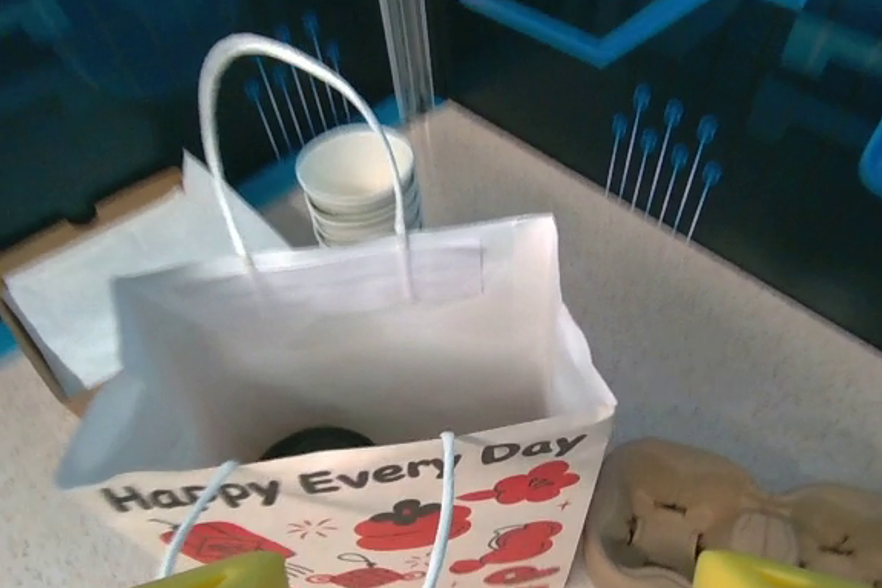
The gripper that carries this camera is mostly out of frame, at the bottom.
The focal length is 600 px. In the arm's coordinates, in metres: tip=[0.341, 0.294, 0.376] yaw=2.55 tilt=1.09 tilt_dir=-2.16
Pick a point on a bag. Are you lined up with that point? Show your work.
Bag: pixel (371, 507)
Spot straight below the gripper: below the image
Offset right in the image ≈ -0.051 m
Offset up in the image ≈ 0.073 m
Image right, in the arm's axes = (cos(yaw), sin(yaw)) = (cos(2.55), sin(2.55)) = (-0.830, 0.558)
Image up, in the arm's axes = (-sin(yaw), cos(yaw)) = (-0.558, -0.830)
Move = offset right · image right + offset up · image up = -0.051 · (-0.830, 0.558) + 0.073 · (-0.558, -0.830) = (0.002, -0.089) m
Target = tip + move = (0.341, 0.294) + (0.002, -0.089) = (0.343, 0.205) m
Distance to move = √(0.002² + (-0.089)²) = 0.089 m
Lined up (within 0.02 m)? 0.089 ≥ 0.02, so no
